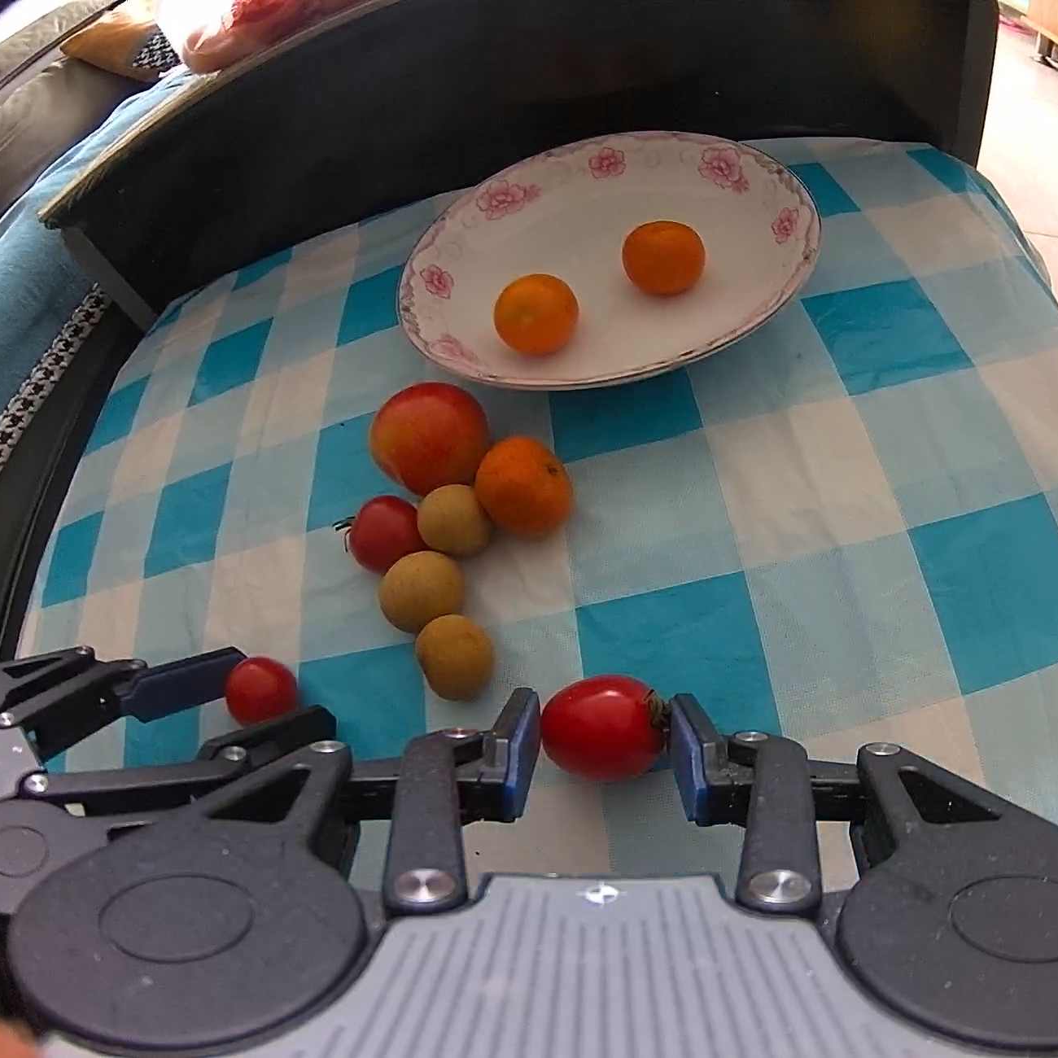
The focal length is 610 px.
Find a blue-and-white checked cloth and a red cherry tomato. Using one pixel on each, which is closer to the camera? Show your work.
Blue-and-white checked cloth: pixel (890, 519), depth ≈ 17.9 cm
Red cherry tomato: pixel (601, 732), depth ≈ 13.3 cm
Compare the depths: 13.3 < 17.9
Closer: red cherry tomato
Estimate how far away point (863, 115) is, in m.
0.252
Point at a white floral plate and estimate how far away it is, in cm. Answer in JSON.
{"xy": [561, 215], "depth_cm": 26.9}
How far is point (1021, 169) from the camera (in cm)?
62.8
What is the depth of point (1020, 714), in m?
0.143
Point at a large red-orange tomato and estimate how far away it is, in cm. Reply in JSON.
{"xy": [430, 439], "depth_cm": 19.7}
